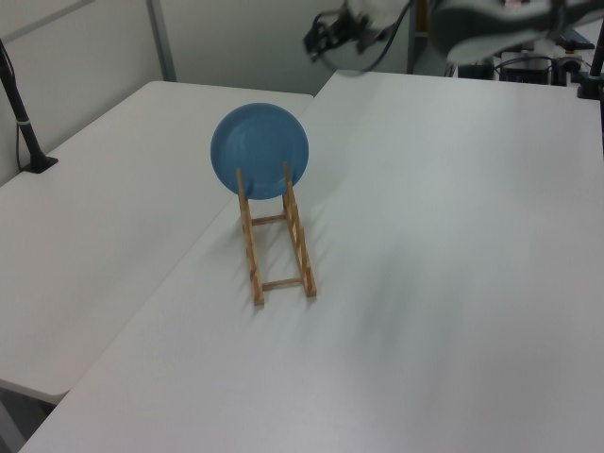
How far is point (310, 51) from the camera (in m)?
0.953
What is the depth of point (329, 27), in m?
0.918
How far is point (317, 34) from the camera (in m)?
0.919
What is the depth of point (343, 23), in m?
0.898
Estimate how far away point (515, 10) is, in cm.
74.7
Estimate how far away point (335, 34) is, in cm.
92.3
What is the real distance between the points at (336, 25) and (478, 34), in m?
0.257
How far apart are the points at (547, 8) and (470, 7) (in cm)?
9.7
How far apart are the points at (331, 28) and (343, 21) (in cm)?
2.9
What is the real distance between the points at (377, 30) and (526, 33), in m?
0.221
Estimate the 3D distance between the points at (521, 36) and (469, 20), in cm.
7.7
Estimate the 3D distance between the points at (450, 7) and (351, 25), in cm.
17.6
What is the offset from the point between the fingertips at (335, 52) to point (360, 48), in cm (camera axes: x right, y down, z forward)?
4.6, -0.7, 0.0
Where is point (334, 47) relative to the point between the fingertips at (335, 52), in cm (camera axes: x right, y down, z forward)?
-0.6, 1.4, -7.4
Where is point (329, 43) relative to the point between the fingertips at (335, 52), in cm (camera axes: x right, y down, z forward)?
-1.4, 0.9, -7.5
